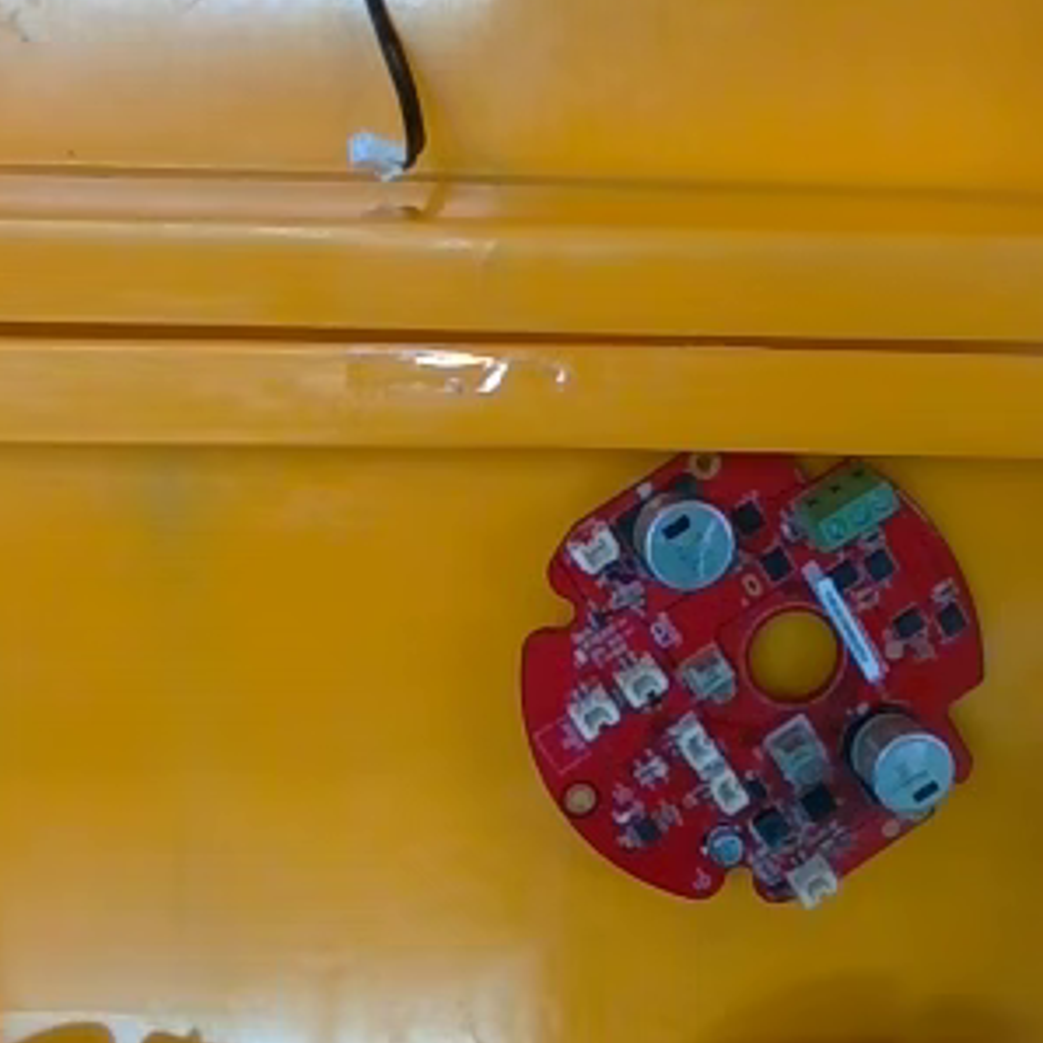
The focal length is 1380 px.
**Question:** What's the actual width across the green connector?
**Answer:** 1.8 cm

